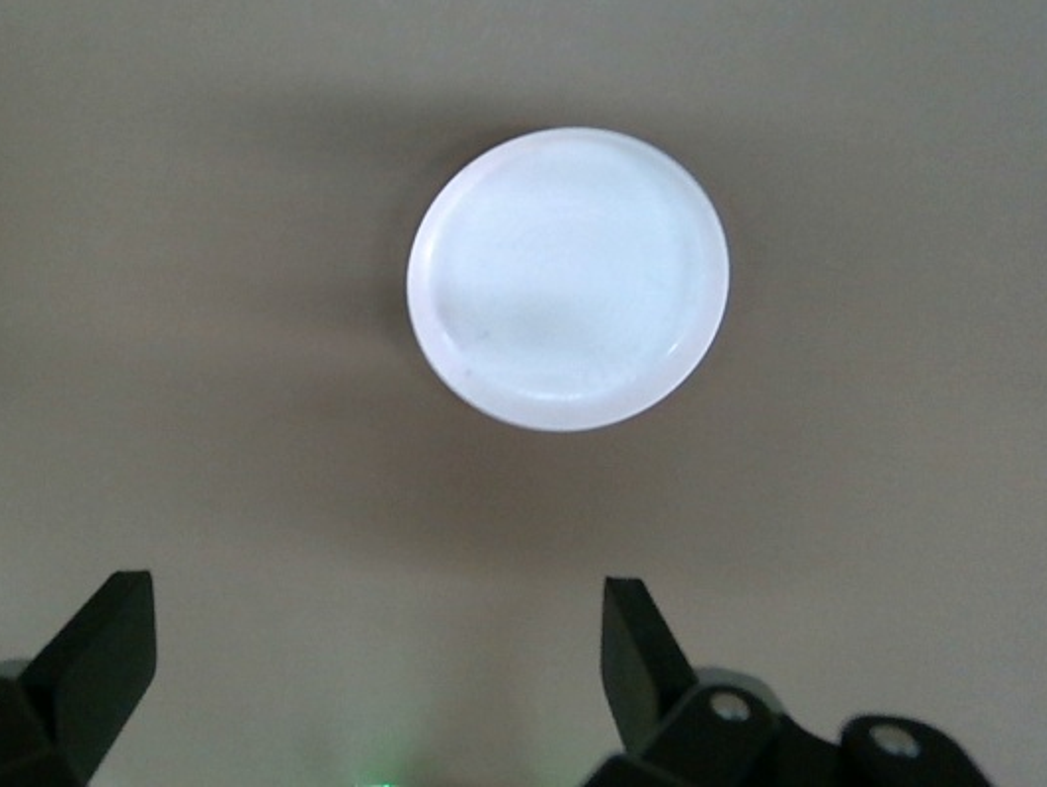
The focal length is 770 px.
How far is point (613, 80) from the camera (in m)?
0.418
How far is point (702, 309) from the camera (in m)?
0.449
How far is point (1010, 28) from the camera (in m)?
0.394
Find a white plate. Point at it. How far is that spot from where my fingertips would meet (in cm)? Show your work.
Where the fingertips would meet: pixel (385, 594), depth: about 16.4 cm
White plate: pixel (569, 263), depth: about 44.9 cm
Ahead = object depth - fingertip depth = 44.9 - 16.4 = 28.5 cm
Right of the fingertips: about 8.9 cm
Down from the fingertips: about -9.0 cm
Distance = sqrt(ahead^2 + right^2 + down^2) = sqrt(28.5^2 + 8.9^2 + (-9.0)^2) = 31.2 cm
